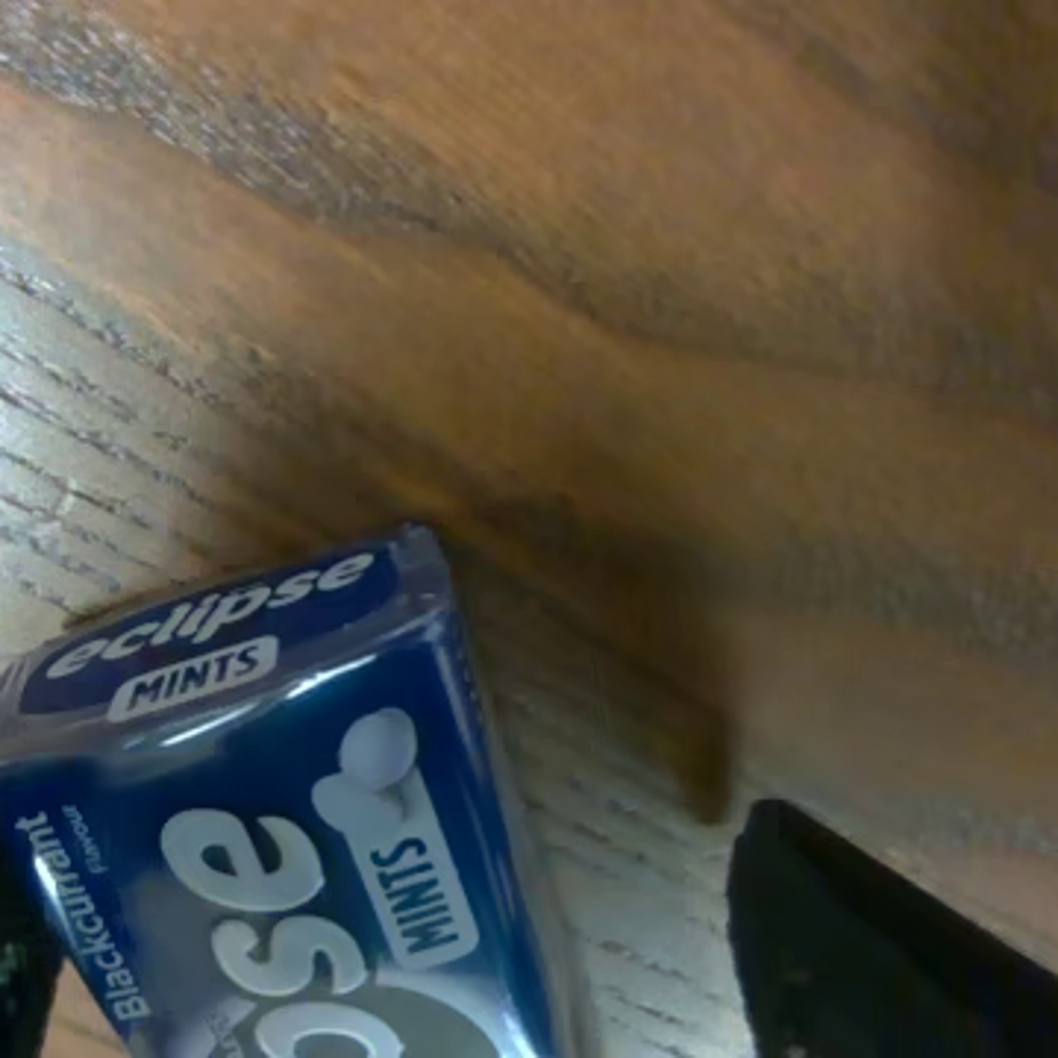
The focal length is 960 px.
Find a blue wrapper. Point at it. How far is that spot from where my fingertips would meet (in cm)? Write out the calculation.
Where the fingertips would meet: pixel (392, 875), depth ≈ 9.5 cm
Blue wrapper: pixel (230, 762), depth ≈ 7.0 cm
Forward = object depth - fingertip depth = 7.0 - 9.5 = -2.5 cm
Right of the fingertips ≈ -1.2 cm
Down from the fingertips ≈ -1.7 cm
Total distance = √(forward² + right² + down²) = √((-2.5)² + (-1.2)² + (-1.7)²) = 3.3 cm
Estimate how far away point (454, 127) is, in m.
0.08
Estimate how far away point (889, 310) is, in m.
0.08
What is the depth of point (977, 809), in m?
0.10
